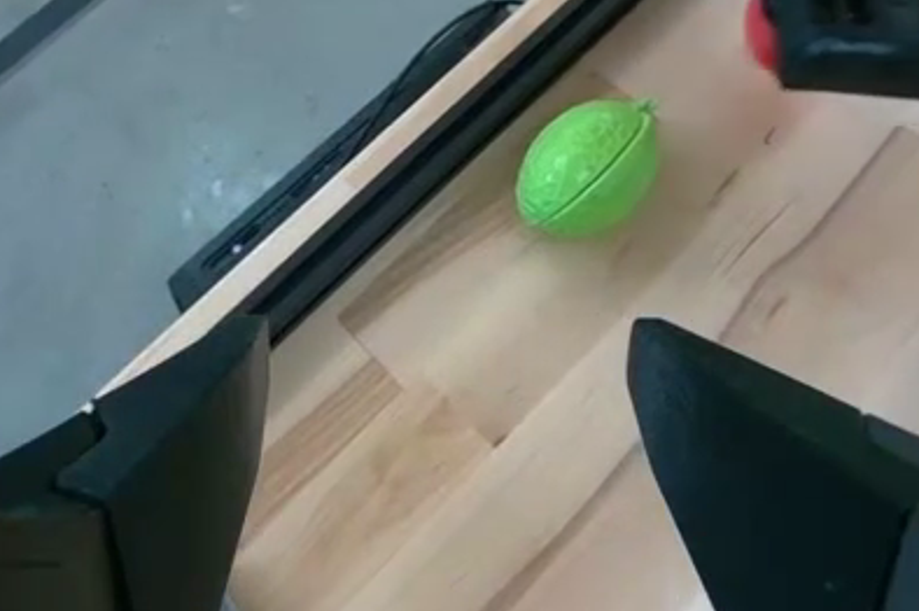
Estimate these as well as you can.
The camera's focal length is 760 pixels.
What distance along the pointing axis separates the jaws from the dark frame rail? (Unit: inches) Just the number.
9.1
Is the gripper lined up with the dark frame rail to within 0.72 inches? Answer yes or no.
no
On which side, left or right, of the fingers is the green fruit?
right
